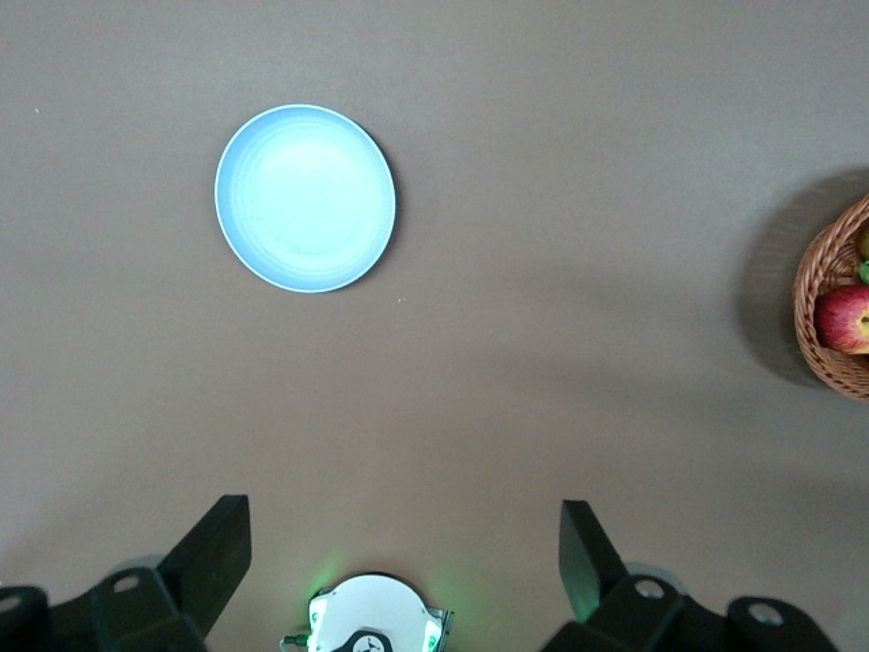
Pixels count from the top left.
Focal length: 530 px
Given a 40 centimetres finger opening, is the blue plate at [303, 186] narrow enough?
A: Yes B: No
A
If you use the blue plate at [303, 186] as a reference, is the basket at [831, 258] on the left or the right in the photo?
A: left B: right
B
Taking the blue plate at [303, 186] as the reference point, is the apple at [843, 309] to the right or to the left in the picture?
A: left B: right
B
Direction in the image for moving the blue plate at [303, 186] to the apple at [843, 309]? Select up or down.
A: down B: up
A
